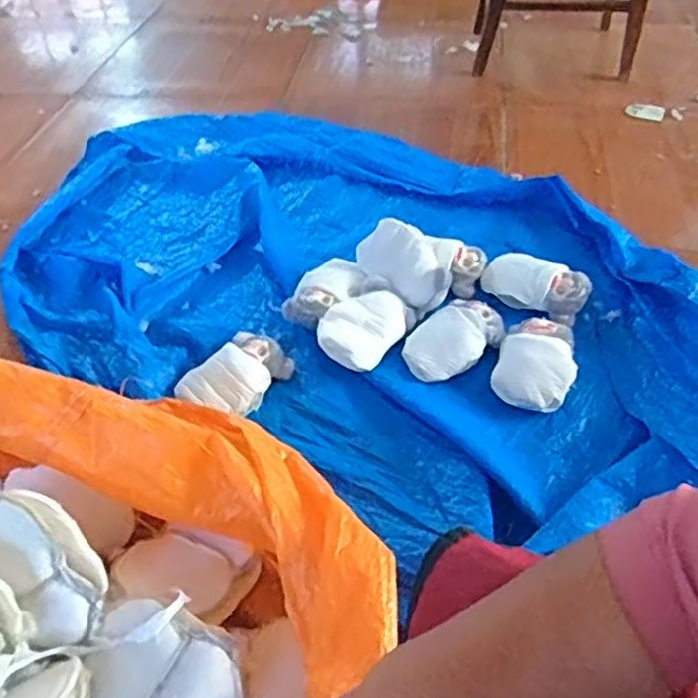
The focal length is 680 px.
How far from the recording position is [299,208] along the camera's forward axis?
1.41m

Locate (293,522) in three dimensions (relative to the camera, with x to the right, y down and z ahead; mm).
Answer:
(-60, 189, 745)

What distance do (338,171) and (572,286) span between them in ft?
1.95

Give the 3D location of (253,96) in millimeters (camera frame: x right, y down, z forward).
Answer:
(-308, -811, 2161)

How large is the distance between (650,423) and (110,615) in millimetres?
752

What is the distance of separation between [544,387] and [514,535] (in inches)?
9.63

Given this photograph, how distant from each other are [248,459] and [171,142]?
103.7 centimetres

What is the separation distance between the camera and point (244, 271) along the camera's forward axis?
1.28 metres

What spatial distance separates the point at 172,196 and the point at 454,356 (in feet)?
2.52

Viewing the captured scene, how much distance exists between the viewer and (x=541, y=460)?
3.185ft

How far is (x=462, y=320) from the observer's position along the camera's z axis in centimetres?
109.9

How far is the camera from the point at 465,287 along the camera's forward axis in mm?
1200

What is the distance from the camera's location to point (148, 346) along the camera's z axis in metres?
1.13

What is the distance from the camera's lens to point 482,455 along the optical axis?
0.95 m

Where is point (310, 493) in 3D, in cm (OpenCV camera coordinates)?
(-4.3, 16.5, 78.2)

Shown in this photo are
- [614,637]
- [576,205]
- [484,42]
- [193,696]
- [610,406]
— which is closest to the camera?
[614,637]

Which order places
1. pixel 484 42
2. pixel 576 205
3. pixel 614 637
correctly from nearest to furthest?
pixel 614 637, pixel 576 205, pixel 484 42

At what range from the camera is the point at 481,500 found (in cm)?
89.5

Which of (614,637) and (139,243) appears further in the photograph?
(139,243)

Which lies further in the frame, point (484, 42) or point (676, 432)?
point (484, 42)

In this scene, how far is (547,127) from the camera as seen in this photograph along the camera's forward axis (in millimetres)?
1675

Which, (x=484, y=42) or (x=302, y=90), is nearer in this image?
(x=484, y=42)

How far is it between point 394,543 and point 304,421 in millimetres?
248
